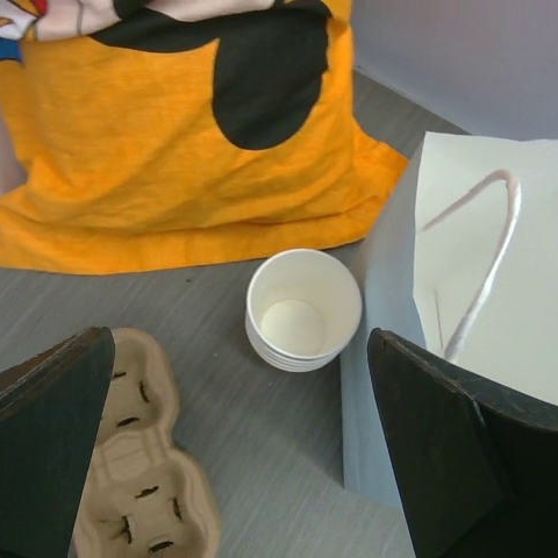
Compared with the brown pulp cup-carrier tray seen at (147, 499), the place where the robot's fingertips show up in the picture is higher.
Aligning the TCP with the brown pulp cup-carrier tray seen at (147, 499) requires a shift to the left.
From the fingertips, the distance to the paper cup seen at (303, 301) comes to 21.9 cm.
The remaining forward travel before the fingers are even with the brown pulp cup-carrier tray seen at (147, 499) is 2.6 cm.
